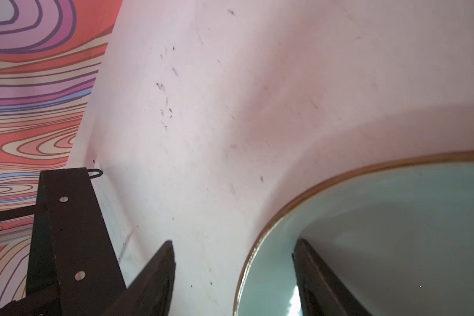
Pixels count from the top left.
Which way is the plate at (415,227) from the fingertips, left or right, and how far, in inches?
Looks like 2.8 in right.
